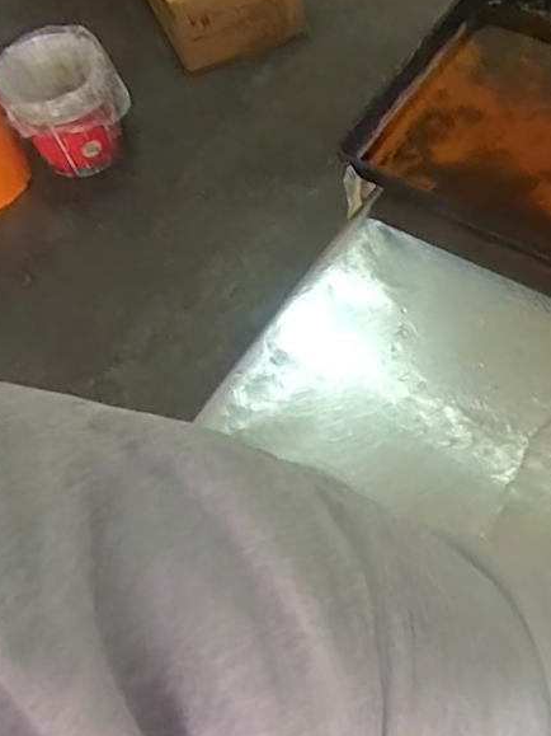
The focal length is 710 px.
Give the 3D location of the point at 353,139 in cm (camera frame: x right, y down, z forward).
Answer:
(9.5, -27.6, 85.0)

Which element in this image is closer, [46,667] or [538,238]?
[46,667]

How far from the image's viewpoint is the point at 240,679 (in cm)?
17.2

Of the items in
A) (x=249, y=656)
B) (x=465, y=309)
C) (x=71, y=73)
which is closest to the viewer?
(x=249, y=656)

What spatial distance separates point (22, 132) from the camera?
5.720 feet

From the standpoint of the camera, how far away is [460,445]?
0.664 meters

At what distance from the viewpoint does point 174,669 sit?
165 mm

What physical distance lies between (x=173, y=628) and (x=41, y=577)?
3.2 centimetres

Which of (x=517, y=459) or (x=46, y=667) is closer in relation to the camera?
(x=46, y=667)

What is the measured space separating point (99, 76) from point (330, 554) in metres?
1.751

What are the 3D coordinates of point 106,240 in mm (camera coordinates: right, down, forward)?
(-443, -339, 1945)

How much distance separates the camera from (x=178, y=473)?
18.5 cm

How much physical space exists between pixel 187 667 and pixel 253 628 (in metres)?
0.018

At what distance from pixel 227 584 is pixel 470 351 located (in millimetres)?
579

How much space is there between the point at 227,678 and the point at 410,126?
0.820 meters

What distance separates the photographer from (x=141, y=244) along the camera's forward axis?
1.929 m

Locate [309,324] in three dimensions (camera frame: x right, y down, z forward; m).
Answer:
(0.037, -0.046, 0.757)

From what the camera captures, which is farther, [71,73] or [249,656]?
[71,73]

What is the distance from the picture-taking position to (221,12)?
200.5 cm

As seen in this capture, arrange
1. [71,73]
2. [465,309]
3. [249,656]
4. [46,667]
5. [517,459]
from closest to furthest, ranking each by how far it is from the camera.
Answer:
1. [46,667]
2. [249,656]
3. [517,459]
4. [465,309]
5. [71,73]

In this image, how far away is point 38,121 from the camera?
5.527 ft

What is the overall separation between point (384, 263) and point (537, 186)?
8.16 inches

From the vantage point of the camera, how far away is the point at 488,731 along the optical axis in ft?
0.640
